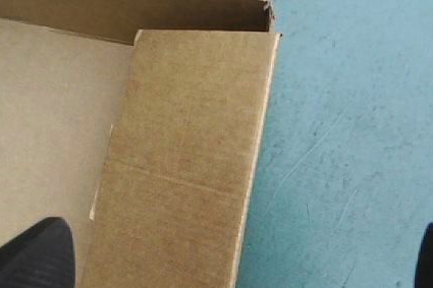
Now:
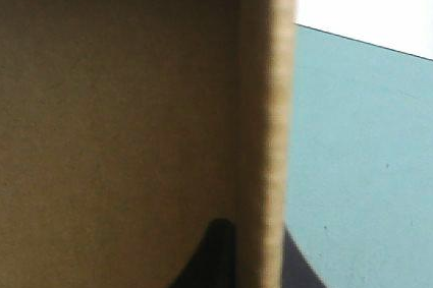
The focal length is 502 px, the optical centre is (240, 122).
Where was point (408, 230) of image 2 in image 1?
out of view
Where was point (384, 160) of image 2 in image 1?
out of view
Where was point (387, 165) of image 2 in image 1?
out of view
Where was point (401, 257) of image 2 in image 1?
out of view
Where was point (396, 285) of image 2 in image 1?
out of view
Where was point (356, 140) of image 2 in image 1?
out of view
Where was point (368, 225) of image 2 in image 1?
out of view
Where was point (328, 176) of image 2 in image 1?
out of view
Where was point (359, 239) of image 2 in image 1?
out of view
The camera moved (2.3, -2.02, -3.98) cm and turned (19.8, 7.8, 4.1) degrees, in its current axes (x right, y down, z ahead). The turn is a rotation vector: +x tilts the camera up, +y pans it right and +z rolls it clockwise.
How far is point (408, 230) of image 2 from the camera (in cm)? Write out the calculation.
Match in image 1: out of view, so can't triangulate
Depth ≈ 43.7 cm
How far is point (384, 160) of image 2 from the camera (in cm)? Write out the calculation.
Match in image 1: out of view, so can't triangulate
Depth ≈ 47.0 cm
